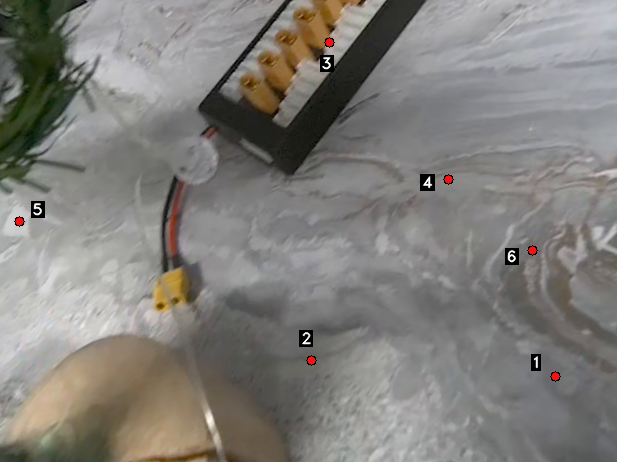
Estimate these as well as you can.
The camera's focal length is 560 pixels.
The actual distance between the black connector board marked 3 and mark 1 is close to 17 cm.
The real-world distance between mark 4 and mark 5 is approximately 28 cm.
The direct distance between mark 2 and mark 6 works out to 9 cm.
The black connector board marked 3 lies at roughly 27 cm from the camera.
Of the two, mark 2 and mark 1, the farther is mark 2.
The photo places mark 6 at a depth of 19 cm.
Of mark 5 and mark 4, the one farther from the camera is mark 5.
